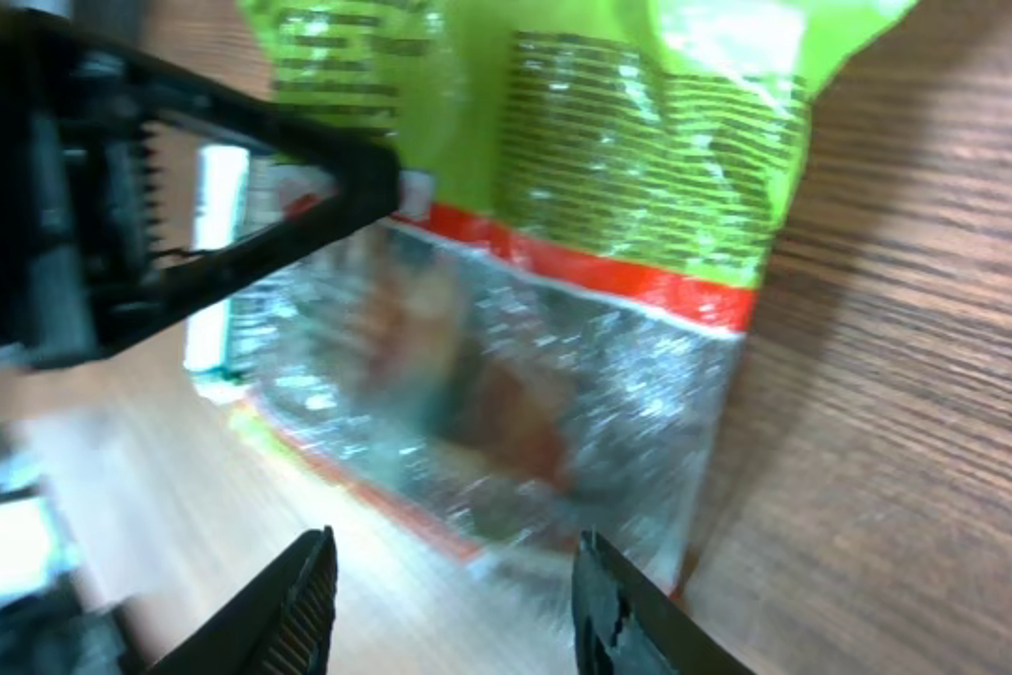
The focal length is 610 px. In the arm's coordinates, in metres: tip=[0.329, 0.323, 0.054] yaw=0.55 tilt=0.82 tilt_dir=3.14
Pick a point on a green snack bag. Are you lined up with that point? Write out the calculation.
Green snack bag: at (561, 115)
Going straight down, the gripper lands at: (637, 481)
Offset right in the picture ≈ -0.010 m
Offset up in the picture ≈ 0.081 m
Picture right, in the arm's axes = (cos(yaw), sin(yaw)) = (cos(0.55), sin(0.55)) = (0.853, 0.523)
Picture up, in the arm's axes = (-sin(yaw), cos(yaw)) = (-0.523, 0.853)
Move = offset right × picture right + offset up × picture up = -0.010 × (0.853, 0.523) + 0.081 × (-0.523, 0.853) = (-0.051, 0.064) m
Target = tip + move = (0.329, 0.323) + (-0.051, 0.064) = (0.278, 0.387) m
Distance to move = √((-0.051)² + 0.064²) = 0.082 m
Lined up (within 0.02 m)? 0.082 ≥ 0.02, so no
